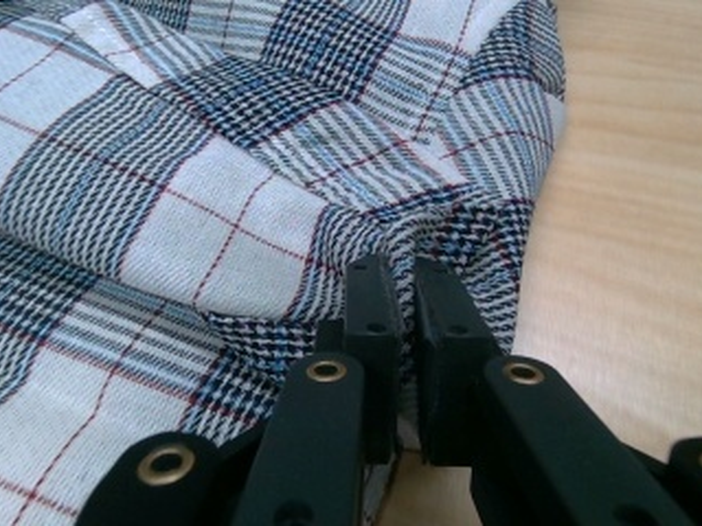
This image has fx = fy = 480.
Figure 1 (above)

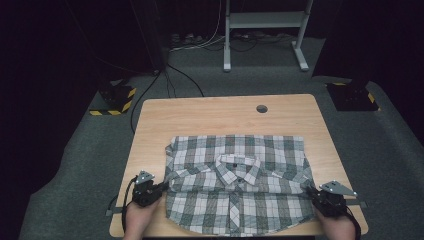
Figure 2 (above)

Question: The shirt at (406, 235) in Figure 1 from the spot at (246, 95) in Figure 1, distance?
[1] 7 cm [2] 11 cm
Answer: 1

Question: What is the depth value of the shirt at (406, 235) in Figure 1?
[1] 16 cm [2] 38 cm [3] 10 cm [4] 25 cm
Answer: 3

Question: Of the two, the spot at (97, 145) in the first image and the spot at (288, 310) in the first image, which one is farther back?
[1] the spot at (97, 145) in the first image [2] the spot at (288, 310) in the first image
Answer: 1

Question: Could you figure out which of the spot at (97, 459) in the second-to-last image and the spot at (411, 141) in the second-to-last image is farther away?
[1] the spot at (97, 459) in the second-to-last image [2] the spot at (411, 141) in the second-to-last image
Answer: 2

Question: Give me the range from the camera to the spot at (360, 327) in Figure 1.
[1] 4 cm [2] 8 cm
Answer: 2

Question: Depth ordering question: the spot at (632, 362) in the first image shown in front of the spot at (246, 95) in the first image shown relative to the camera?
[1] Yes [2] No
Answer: 1

